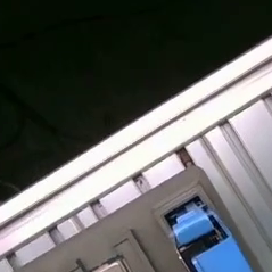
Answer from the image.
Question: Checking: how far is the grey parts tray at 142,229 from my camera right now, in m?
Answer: About 0.344 m

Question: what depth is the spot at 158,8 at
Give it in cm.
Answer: About 121.2 cm

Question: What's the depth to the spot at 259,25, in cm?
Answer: About 118.9 cm

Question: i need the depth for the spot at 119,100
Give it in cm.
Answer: About 120.3 cm

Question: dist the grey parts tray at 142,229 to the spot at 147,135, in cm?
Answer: About 7.4 cm

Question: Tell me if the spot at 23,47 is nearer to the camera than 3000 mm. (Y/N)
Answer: Y

